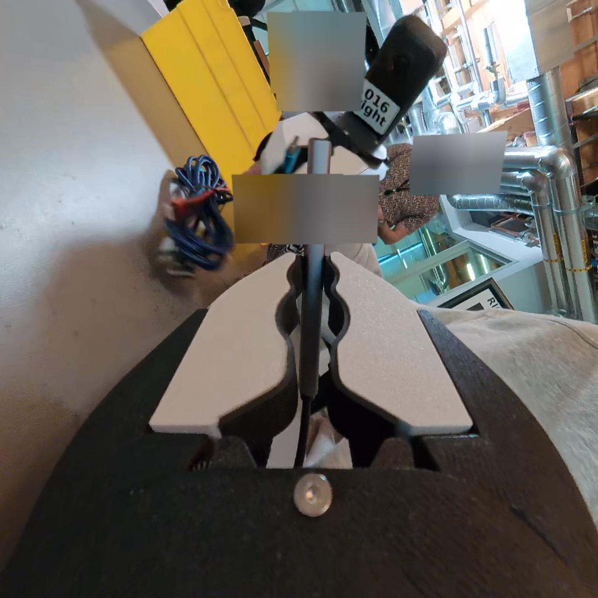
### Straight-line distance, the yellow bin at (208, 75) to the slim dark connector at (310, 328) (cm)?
35.4 cm

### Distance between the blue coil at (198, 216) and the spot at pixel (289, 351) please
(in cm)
13.3 cm

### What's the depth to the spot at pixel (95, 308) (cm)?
12.8 cm

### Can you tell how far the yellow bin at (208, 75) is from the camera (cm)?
34.7 cm

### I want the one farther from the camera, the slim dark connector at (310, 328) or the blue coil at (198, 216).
the blue coil

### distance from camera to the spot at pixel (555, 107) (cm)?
214.1 cm

